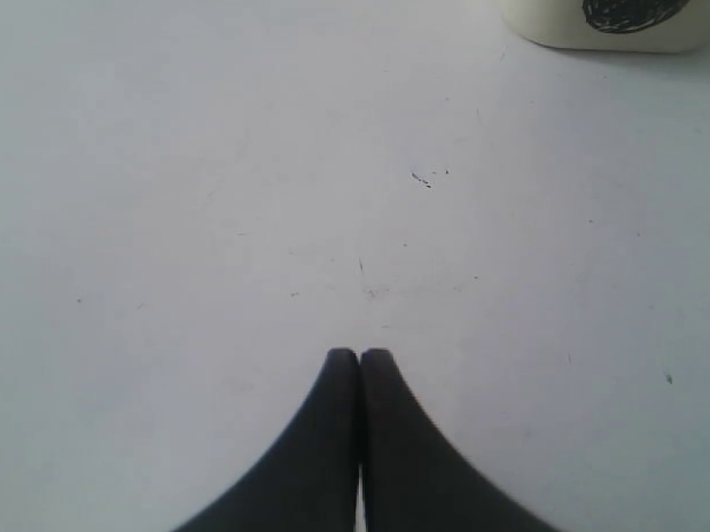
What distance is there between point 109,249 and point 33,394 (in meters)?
0.073

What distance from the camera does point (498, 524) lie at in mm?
63

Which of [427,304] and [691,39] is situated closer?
[427,304]

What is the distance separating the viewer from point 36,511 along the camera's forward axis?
193 millimetres

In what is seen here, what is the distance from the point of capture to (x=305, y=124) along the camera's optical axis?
330mm

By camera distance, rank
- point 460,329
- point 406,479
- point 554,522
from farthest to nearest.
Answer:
point 460,329 → point 554,522 → point 406,479

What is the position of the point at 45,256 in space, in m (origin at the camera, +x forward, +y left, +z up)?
(0.259, 0.141, 0.005)

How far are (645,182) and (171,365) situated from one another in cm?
26.2

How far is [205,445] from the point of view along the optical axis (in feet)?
0.689

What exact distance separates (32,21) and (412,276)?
1.078ft

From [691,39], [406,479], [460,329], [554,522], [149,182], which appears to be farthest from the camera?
[691,39]

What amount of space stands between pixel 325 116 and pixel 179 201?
0.104m

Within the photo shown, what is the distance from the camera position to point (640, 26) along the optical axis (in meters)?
0.361

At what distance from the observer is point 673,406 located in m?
0.231

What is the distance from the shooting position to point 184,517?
196mm

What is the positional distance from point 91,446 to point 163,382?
1.27 inches

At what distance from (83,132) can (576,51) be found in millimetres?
322

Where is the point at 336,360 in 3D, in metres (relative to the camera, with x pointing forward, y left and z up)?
(0.112, 0.004, -0.019)

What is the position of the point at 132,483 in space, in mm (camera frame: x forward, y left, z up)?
(201, 77, -75)

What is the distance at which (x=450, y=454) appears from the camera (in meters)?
0.080

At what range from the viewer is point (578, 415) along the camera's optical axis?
225mm

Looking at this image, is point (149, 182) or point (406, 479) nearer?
point (406, 479)

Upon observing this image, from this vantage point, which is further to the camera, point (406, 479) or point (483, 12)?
point (483, 12)
